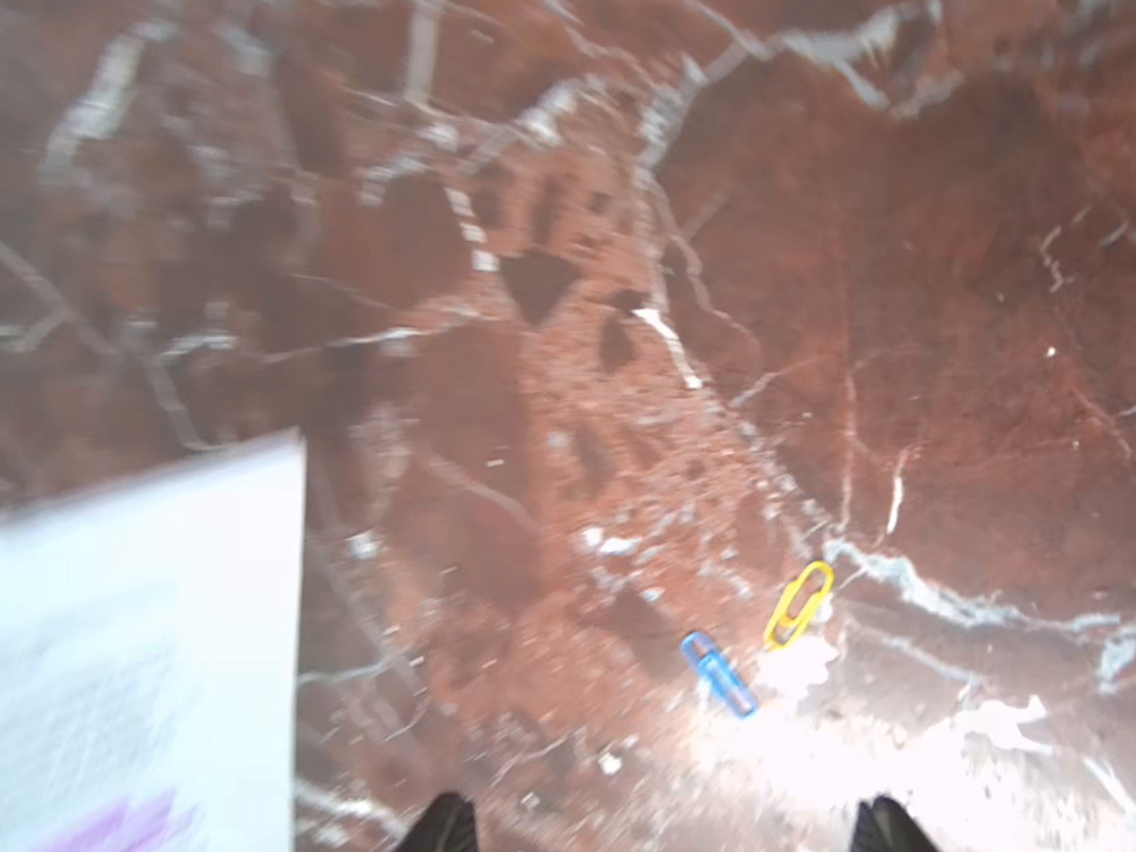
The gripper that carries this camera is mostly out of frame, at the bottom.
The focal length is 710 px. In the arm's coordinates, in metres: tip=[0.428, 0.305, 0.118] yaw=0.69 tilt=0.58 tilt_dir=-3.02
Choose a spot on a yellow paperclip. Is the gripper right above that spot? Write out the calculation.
Yellow paperclip: pixel (798, 624)
Going straight down, the gripper lands at: (859, 568)
Error right in the picture ≈ -0.017 m
Error up in the picture ≈ -0.019 m
Picture right, in the arm's axes = (cos(yaw), sin(yaw)) = (cos(0.69), sin(0.69)) = (0.771, 0.637)
Picture up, in the arm's axes = (-sin(yaw), cos(yaw)) = (-0.637, 0.771)
Move = error right * picture right + error up * picture up = -0.017 * (0.771, 0.637) + (-0.019) * (-0.637, 0.771) = (-0.001, -0.025) m
Goal = tip + move = (0.428, 0.305) + (-0.001, -0.025) = (0.427, 0.280) m
Length of the move = sqrt((-0.001)^2 + (-0.025)^2) = 0.025 m
Lined up (within 0.02 m)? 0.025 >= 0.02, so no
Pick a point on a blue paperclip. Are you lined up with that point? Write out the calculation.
Blue paperclip: pixel (699, 646)
Going straight down, the gripper lands at: (859, 568)
Error right in the picture ≈ -0.047 m
Error up in the picture ≈ -0.031 m
Picture right, in the arm's axes = (cos(yaw), sin(yaw)) = (cos(0.69), sin(0.69)) = (0.771, 0.637)
Picture up, in the arm's axes = (-sin(yaw), cos(yaw)) = (-0.637, 0.771)
Move = error right * picture right + error up * picture up = -0.047 * (0.771, 0.637) + (-0.031) * (-0.637, 0.771) = (-0.016, -0.054) m
Goal = tip + move = (0.428, 0.305) + (-0.016, -0.054) = (0.412, 0.251) m
Length of the move = sqrt((-0.016)^2 + (-0.054)^2) = 0.056 m
Lined up (within 0.02 m)? 0.056 >= 0.02, so no
